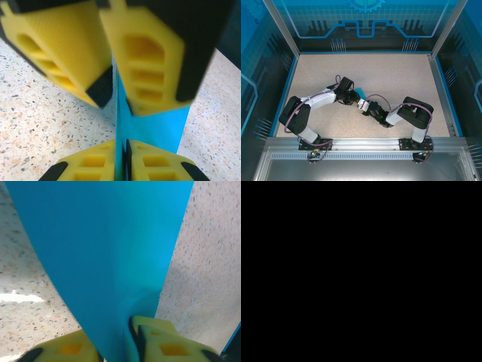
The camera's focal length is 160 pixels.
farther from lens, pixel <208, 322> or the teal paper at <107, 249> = pixel <208, 322>
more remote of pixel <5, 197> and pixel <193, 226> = pixel <193, 226>
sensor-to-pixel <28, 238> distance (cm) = 10.0
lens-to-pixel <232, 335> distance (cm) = 54.0
